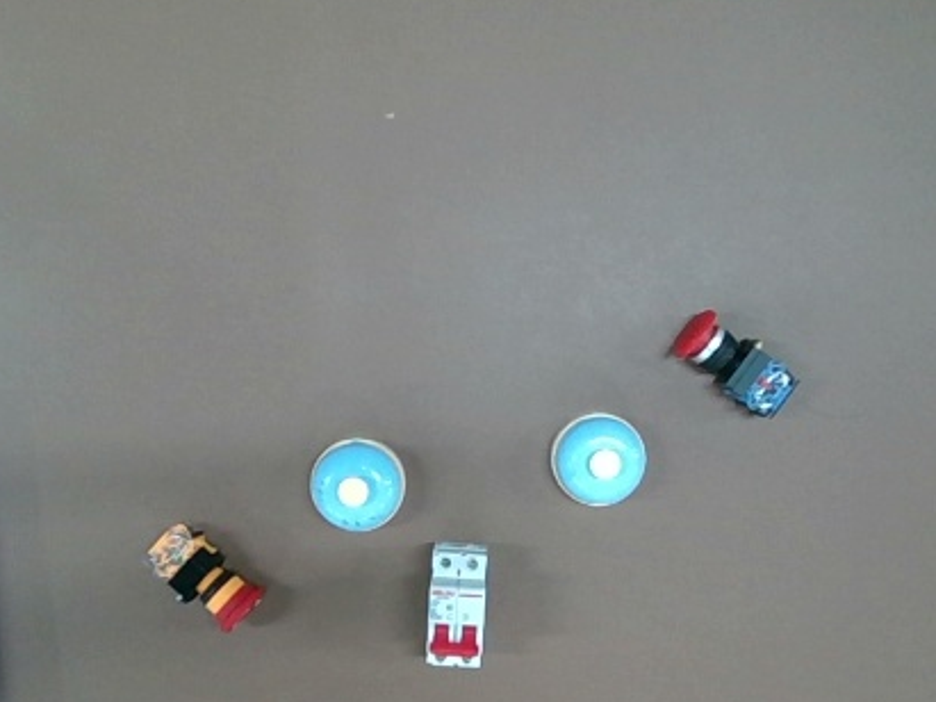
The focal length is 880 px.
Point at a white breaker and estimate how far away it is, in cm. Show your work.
Pixel: (456, 577)
Opposite edges: (452, 667), (461, 544)
Size in the image = √((461 − 452)² + (667 − 544)²) = 123 px
True size ≈ 7.9 cm
Depth = focal length × true size ÷ size in the image = 880 × 7.9 ÷ 123 = 56.5 cm
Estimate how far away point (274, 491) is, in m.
0.612
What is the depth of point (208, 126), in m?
0.583
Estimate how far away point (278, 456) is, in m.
0.609
